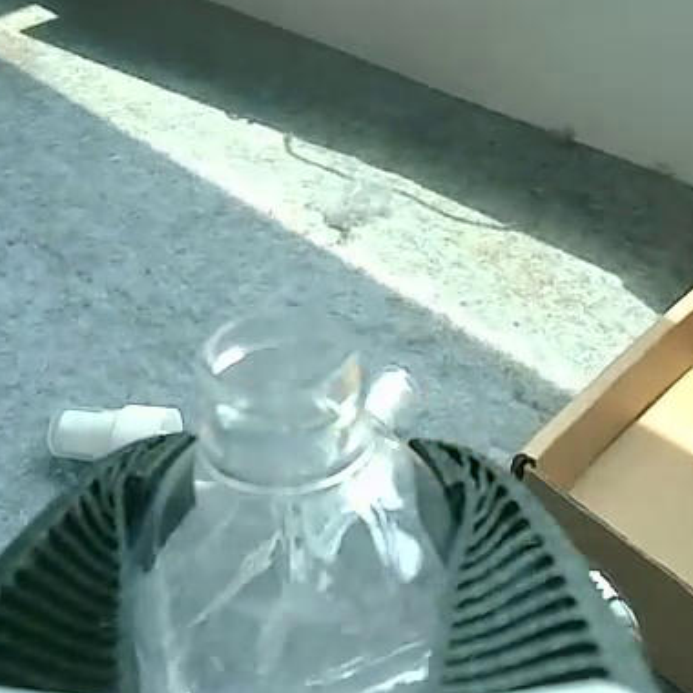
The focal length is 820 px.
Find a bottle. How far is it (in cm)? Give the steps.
Position in the image: (289, 582)
Opposite edges: (146, 521), (451, 521)
Size in pixels = 451 - 146 = 305 px
True size ≈ 4.0 cm
Depth = focal length × true size / size in pixels = 820 × 4.0 / 305 = 10.8 cm
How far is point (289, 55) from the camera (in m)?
0.578
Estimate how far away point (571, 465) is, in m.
0.270
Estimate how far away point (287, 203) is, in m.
0.422
